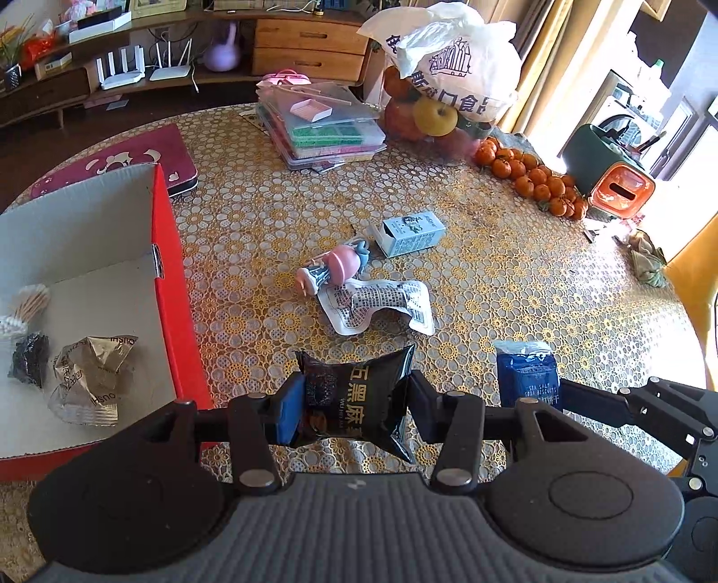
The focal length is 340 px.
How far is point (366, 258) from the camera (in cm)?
31.7
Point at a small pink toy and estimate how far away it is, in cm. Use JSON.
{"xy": [340, 264], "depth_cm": 29.7}
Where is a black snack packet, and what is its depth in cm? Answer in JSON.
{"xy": [350, 399], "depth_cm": 12.3}
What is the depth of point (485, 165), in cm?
51.4
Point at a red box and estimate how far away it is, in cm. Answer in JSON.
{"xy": [101, 239], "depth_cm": 24.5}
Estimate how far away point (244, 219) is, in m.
0.352
